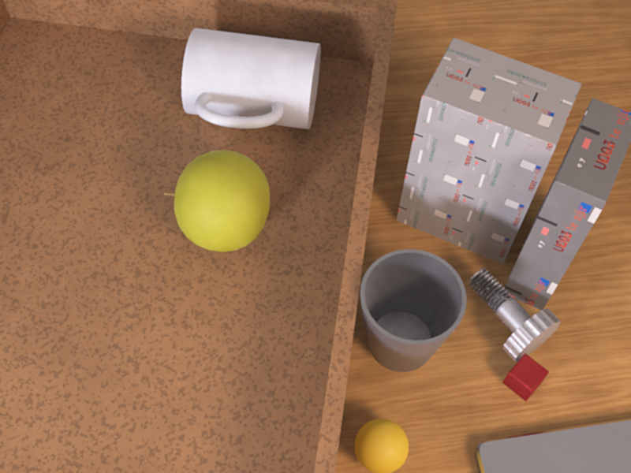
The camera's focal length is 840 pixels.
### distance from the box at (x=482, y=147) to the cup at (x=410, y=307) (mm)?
150

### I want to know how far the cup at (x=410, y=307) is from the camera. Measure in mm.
690

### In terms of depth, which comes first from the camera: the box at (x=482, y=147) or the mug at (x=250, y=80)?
box

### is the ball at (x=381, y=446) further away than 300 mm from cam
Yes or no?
Yes.

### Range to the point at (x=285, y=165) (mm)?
770

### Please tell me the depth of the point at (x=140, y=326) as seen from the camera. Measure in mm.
685

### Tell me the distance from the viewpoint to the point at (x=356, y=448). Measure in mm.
617

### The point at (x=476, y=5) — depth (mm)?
886

